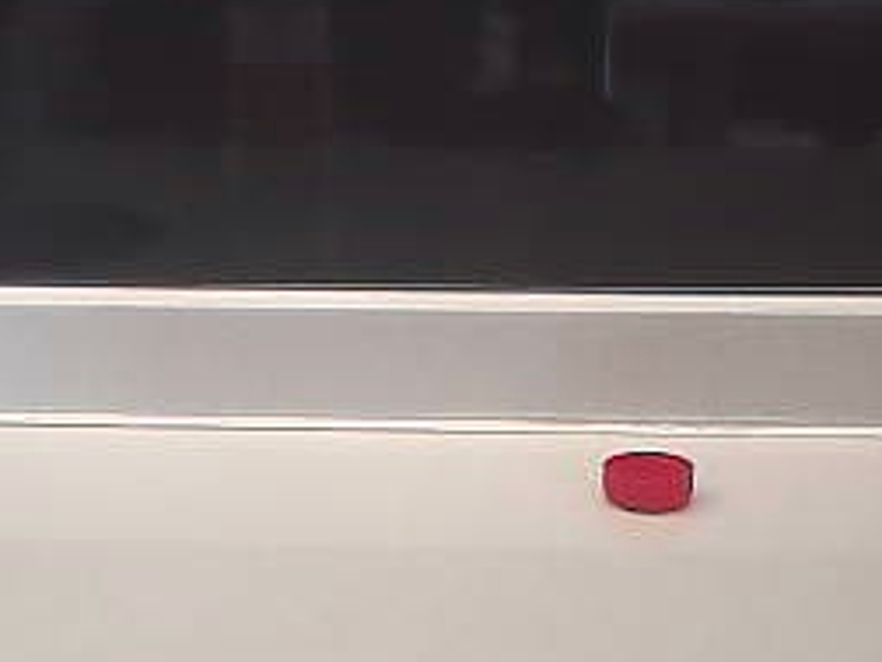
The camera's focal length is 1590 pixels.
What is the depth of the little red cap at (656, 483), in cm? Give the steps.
True size ≈ 3.2 cm
Edge pixels: (603, 483), (691, 483)
Size in pixels = 691 − 603 = 88 px
Depth = focal length × true size / size in pixels = 1590 × 3.2 / 88 = 57.8 cm
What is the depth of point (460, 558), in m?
0.534
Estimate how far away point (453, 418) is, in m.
0.672
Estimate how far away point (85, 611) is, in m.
0.495
